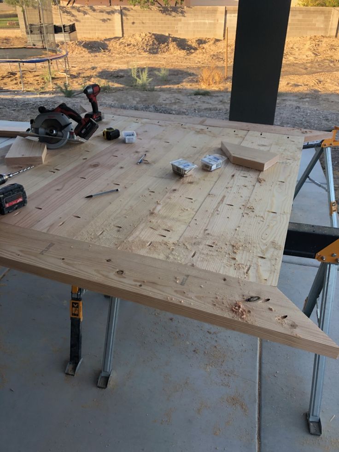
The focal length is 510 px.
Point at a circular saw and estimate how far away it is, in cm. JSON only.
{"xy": [61, 126], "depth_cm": 235.4}
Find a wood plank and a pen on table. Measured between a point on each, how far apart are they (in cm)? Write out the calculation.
Wood plank: at (224, 123), depth ≈ 277.4 cm
Pen on table: at (102, 193), depth ≈ 197.5 cm
Gap in the image plane ≈ 70.9 cm
Depth gap = 277.4 − 197.5 = 79.9 cm
Straight-line distance = √(gap in the image plane² + depth gap²) = √(70.9² + 79.9²) = 106.8 cm
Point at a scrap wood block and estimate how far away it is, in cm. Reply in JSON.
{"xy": [249, 156], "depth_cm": 220.7}
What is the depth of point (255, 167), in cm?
218.3
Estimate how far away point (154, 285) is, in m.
1.558
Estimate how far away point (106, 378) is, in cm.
218.3
